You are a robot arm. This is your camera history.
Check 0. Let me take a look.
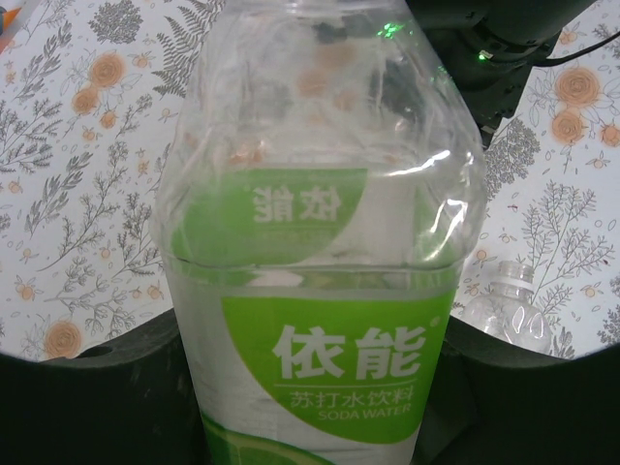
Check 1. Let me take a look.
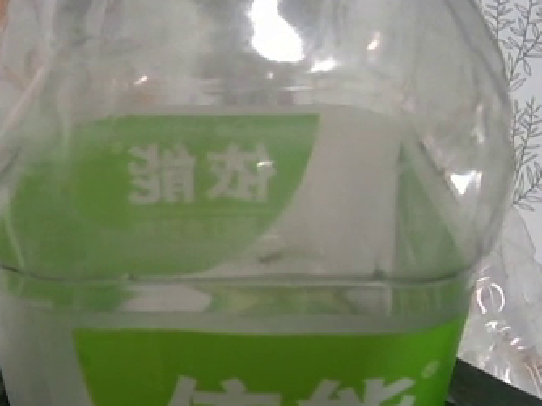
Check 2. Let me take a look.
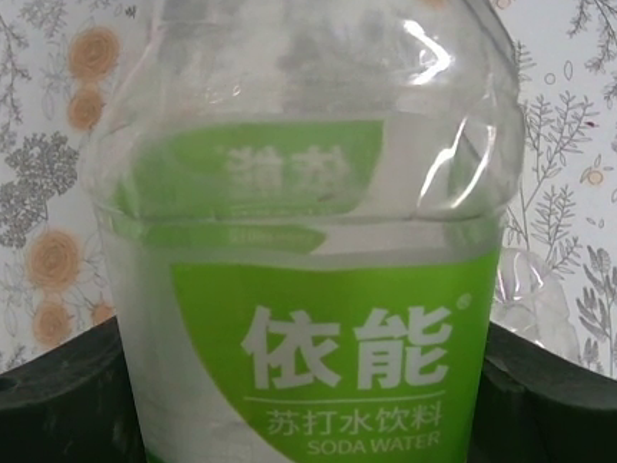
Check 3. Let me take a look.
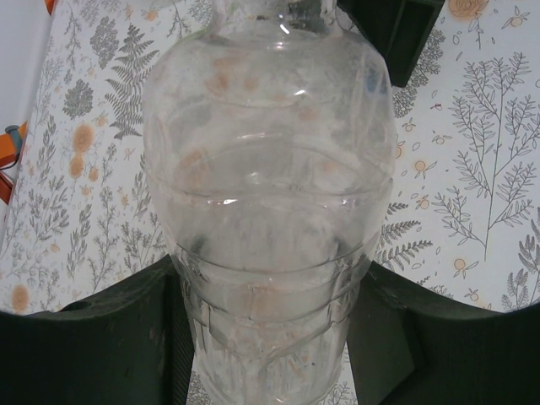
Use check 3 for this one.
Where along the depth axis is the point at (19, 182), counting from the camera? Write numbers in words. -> Fifty-two centimetres.
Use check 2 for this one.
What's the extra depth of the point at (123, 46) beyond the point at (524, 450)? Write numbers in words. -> Thirty-one centimetres.
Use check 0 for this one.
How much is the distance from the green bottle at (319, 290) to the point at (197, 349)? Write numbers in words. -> Three centimetres.
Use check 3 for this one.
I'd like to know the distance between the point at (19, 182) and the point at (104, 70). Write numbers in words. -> Twenty-three centimetres.
